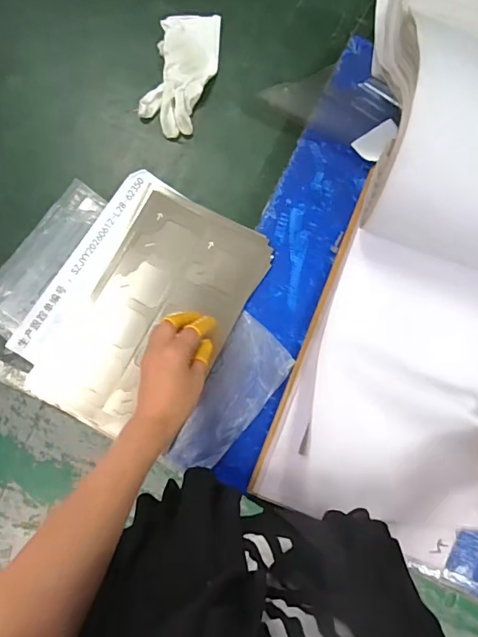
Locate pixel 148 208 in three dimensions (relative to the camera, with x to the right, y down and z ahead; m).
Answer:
(-0.120, -0.147, 0.589)

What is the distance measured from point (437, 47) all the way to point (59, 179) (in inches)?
19.21

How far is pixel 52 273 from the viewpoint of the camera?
0.59m

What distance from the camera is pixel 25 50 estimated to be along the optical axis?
0.61 metres

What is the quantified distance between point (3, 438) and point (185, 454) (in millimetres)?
1024

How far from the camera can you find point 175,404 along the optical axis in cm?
44.8

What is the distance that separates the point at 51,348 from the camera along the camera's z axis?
58.1cm

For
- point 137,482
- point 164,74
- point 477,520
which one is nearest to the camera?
point 137,482

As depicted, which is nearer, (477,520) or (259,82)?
(477,520)

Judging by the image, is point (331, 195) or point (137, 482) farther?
point (331, 195)

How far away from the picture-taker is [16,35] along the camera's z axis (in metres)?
0.60

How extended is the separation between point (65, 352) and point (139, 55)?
421 millimetres

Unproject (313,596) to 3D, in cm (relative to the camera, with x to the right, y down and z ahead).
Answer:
(5.6, 20.7, 32.8)

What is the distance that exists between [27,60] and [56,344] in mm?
395

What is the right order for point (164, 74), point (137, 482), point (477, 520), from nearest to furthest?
point (137, 482)
point (477, 520)
point (164, 74)

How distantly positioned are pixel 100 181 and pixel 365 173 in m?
0.36

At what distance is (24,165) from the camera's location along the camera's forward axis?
2.005ft

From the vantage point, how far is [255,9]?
2.056ft

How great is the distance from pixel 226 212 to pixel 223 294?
0.372 feet

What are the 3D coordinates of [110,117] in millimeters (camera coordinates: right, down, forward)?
(-179, -280, 614)

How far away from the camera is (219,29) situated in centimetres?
62.0

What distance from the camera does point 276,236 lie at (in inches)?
23.49
